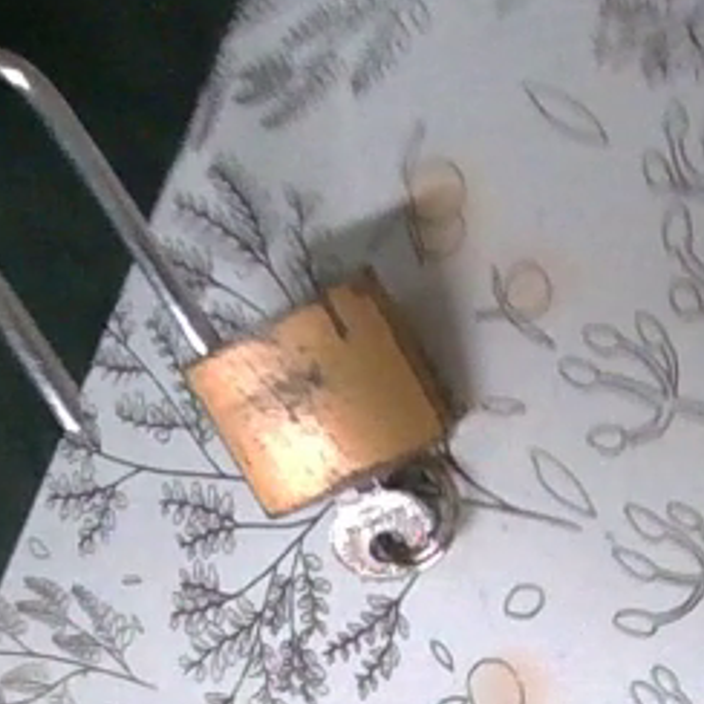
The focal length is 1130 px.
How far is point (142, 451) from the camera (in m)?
0.204
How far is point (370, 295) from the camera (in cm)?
14.9
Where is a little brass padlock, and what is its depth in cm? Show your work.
Position in the image: (324, 399)
Endpoints: (232, 450), (416, 348)
Apparent size = sqrt((416 - 232)**2 + (450 - 348)**2) = 210 px
Real size ~ 2.9 cm
Distance from the camera = focal length * real size / apparent size = 1130 * 2.9 / 210 = 15.6 cm
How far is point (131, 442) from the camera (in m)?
0.206
